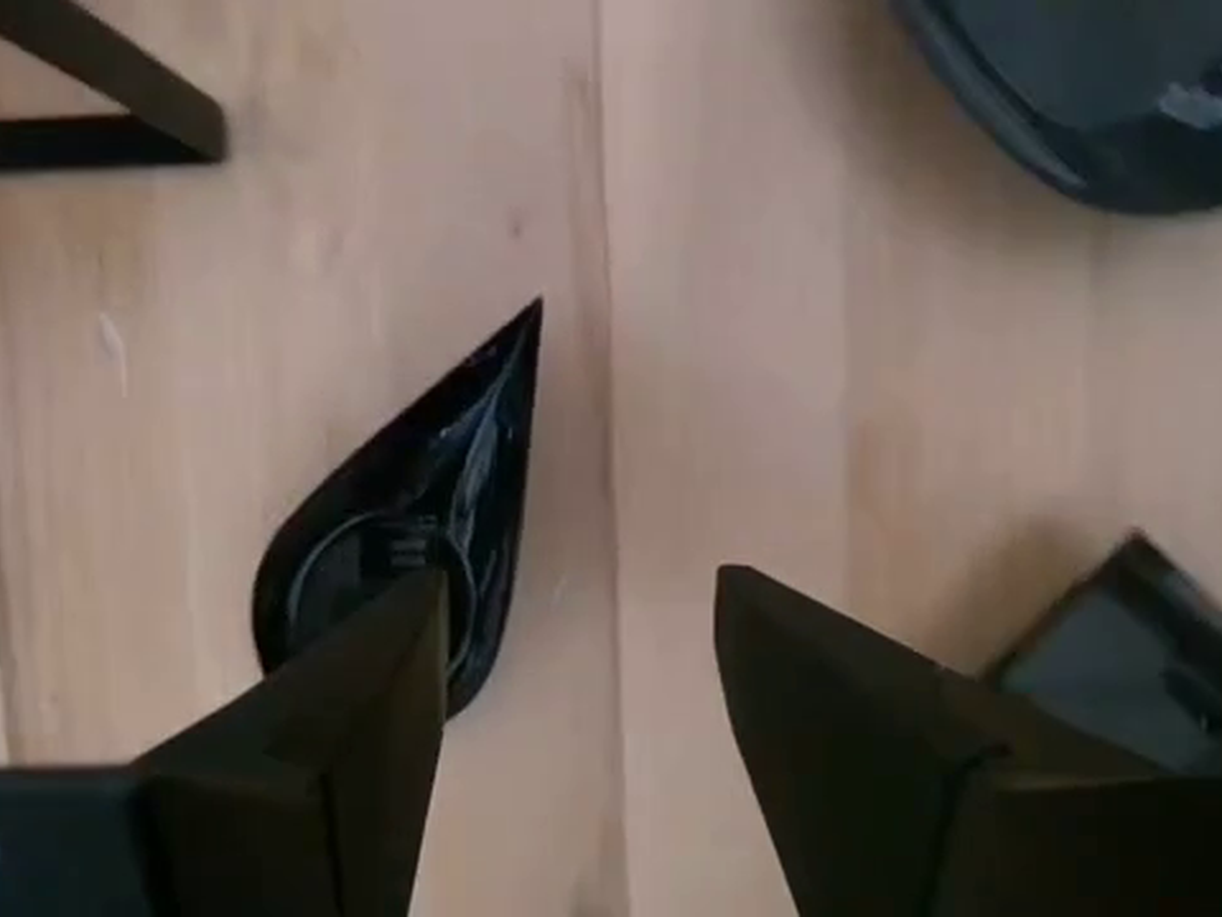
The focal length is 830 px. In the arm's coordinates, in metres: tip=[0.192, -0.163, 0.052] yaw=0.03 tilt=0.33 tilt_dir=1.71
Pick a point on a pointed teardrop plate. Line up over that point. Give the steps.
Pointed teardrop plate: at (418, 505)
Going straight down, the gripper lands at: (574, 552)
Gap right in the image ≈ -0.030 m
Gap up in the image ≈ 0.011 m
Image right, in the arm's axes = (cos(yaw), sin(yaw)) = (cos(0.03), sin(0.03)) = (1.000, 0.030)
Image up, in the arm's axes = (-sin(yaw), cos(yaw)) = (-0.030, 1.000)
Move = gap right · image right + gap up · image up = -0.030 · (1.000, 0.030) + 0.011 · (-0.030, 1.000) = (-0.030, 0.010) m
Target = tip + move = (0.192, -0.163) + (-0.030, 0.010) = (0.162, -0.153) m
Length of the move = √((-0.030)² + 0.010²) = 0.032 m
Already lined up (within 0.02 m)? 0.032 ≥ 0.02, so no
